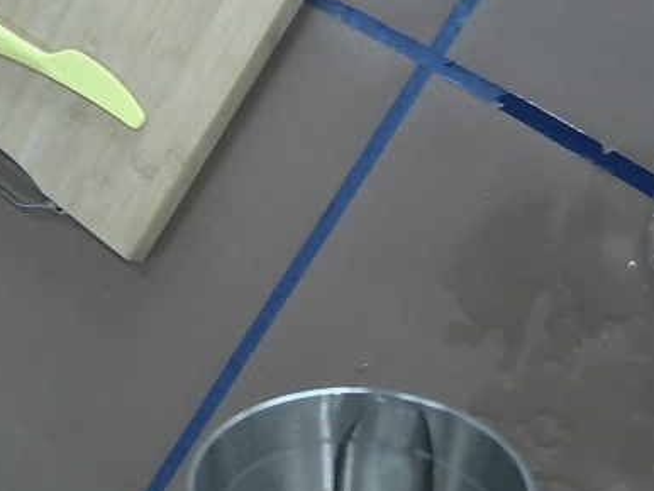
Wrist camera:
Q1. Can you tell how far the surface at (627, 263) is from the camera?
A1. about 0.394 m

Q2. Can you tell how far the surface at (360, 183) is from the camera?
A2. about 0.442 m

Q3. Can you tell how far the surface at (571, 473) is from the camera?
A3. about 0.390 m

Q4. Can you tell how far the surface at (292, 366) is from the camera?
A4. about 0.442 m

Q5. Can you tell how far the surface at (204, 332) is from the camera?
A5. about 0.461 m

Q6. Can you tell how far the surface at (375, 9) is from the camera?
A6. about 0.450 m

